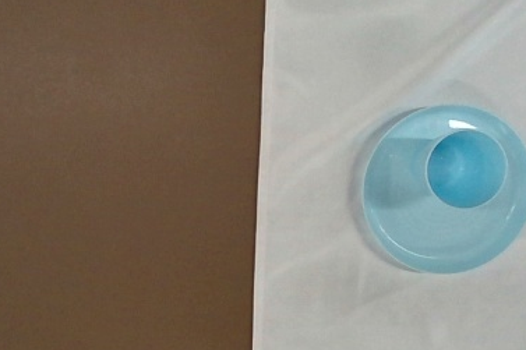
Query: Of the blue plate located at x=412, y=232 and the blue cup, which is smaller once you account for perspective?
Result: The blue cup.
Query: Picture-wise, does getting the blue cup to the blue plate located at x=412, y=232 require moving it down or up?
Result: Down.
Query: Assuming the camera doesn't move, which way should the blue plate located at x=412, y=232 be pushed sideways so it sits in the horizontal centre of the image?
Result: Left.
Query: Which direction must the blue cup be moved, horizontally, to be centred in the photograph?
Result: Left.
